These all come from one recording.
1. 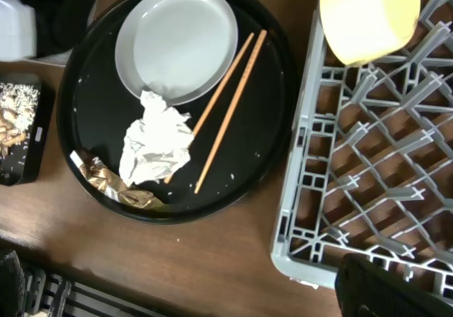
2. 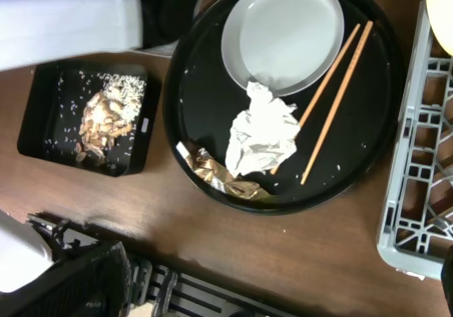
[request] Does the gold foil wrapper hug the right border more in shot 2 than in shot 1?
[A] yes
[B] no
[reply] [A]
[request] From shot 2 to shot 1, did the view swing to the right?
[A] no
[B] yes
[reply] [B]
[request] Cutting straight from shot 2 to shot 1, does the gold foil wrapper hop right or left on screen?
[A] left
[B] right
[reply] [A]
